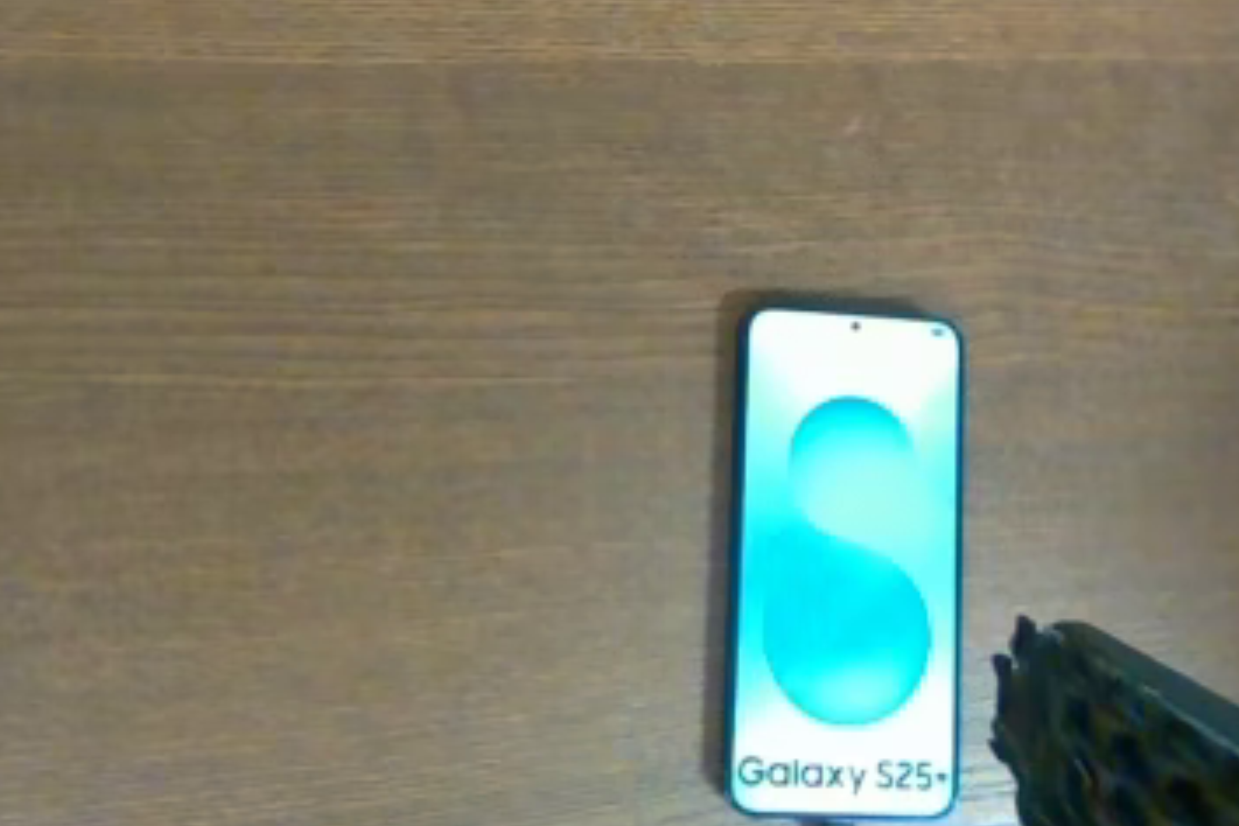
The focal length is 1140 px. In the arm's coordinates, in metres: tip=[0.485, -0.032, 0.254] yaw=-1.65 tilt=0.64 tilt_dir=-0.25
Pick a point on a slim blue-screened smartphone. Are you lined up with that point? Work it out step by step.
Slim blue-screened smartphone: pixel (855, 372)
Where the gripper would land if lowered straight down: (385, 527)
Error right in the image: about 0.151 m
Error up in the image: about 0.051 m
Image right, in the arm's axes = (cos(yaw), sin(yaw)) = (cos(-1.65), sin(-1.65)) = (-0.079, -0.997)
Image up, in the arm's axes = (-sin(yaw), cos(yaw)) = (0.997, -0.079)
Move = error right * image right + error up * image up = 0.151 * (-0.079, -0.997) + 0.051 * (0.997, -0.079) = (0.039, -0.155) m
Target = tip + move = (0.485, -0.032) + (0.039, -0.155) = (0.524, -0.187) m
Distance to move = sqrt(0.039^2 + (-0.155)^2) = 0.160 m
Lined up (within 0.02 m)? 0.160 >= 0.02, so no
